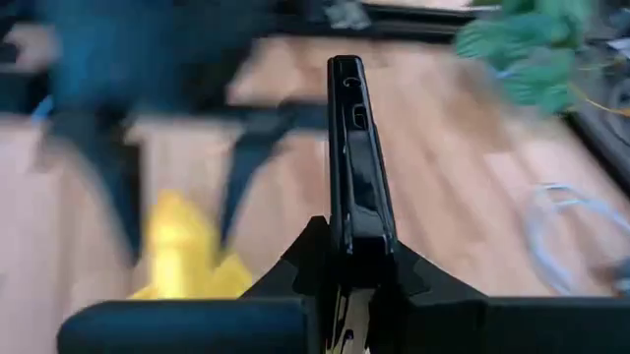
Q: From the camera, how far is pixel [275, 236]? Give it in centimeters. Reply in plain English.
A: Pixel [275, 236] has a depth from the camera of 29.1 cm.
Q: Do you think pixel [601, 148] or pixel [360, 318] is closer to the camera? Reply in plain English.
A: Of the two, pixel [601, 148] and pixel [360, 318], the one nearest the camera is pixel [360, 318].
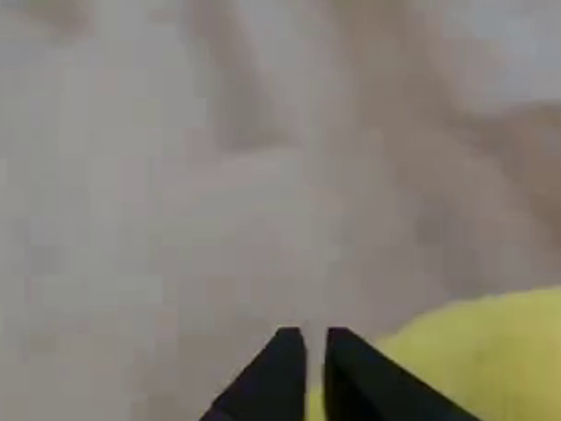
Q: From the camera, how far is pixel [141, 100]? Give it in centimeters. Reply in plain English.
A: Pixel [141, 100] has a depth from the camera of 17.7 cm.
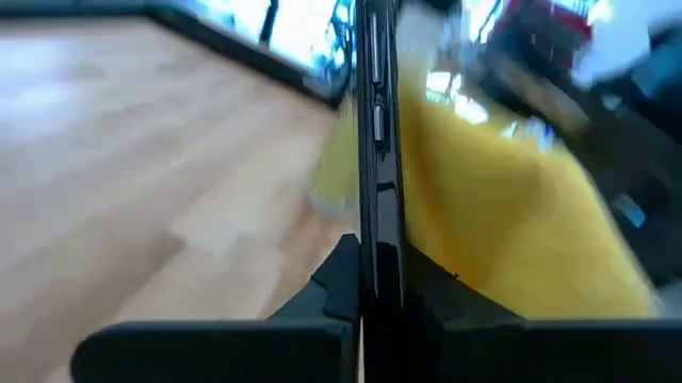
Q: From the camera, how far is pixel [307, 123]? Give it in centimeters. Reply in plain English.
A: Pixel [307, 123] has a depth from the camera of 48.9 cm.
